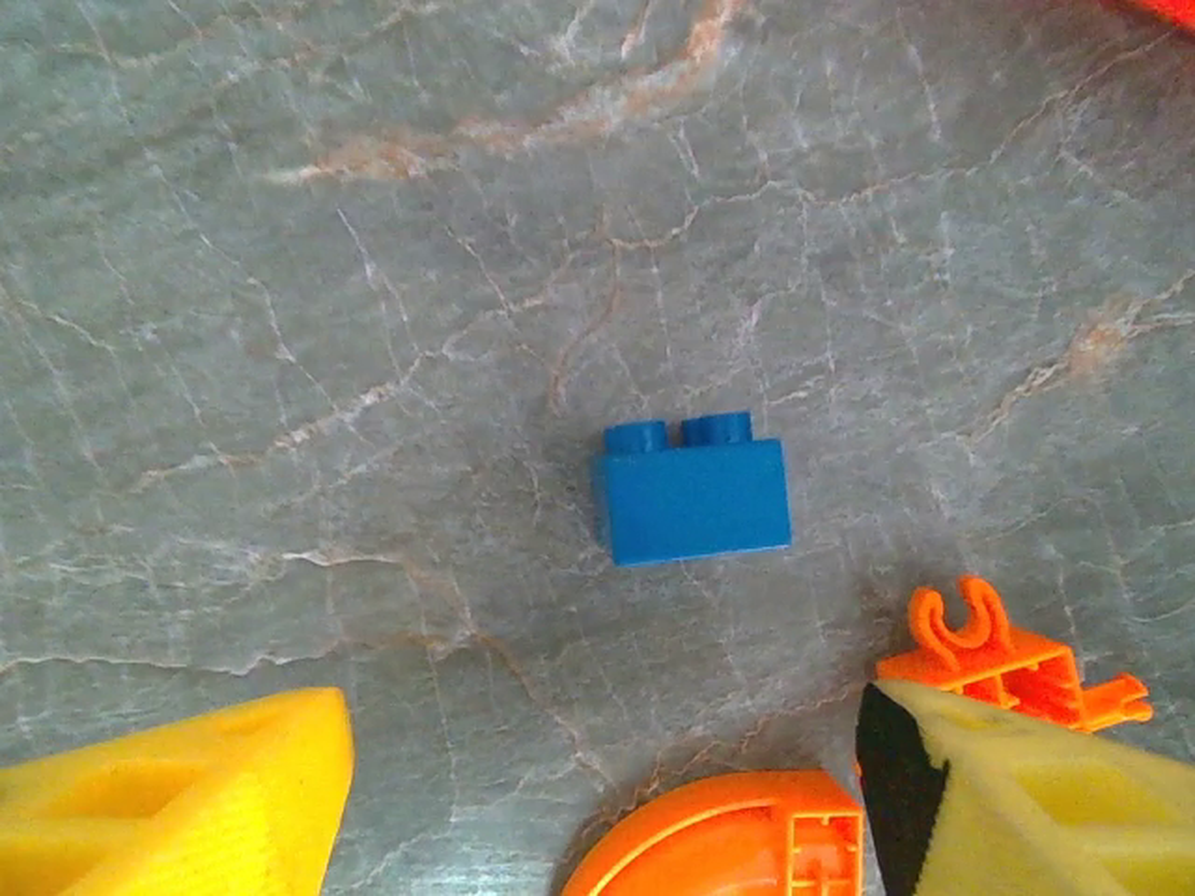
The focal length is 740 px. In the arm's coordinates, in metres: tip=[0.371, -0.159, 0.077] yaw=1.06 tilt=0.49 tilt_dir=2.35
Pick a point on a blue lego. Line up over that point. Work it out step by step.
Blue lego: at (706, 495)
Where the gripper would land: (558, 619)
Offset right in the picture ~ 0.023 m
Offset up in the picture ~ 0.028 m
Picture right, in the arm's axes = (cos(yaw), sin(yaw)) = (cos(1.06), sin(1.06)) = (0.489, 0.872)
Picture up, in the arm's axes = (-sin(yaw), cos(yaw)) = (-0.872, 0.489)
Move = offset right * picture right + offset up * picture up = 0.023 * (0.489, 0.872) + 0.028 * (-0.872, 0.489) = (-0.013, 0.034) m
Goal = tip + move = (0.371, -0.159) + (-0.013, 0.034) = (0.358, -0.125) m
Length of the move = sqrt((-0.013)**2 + 0.034**2) = 0.036 m
Already lined up (within 0.02 m)? 0.036 >= 0.02, so no
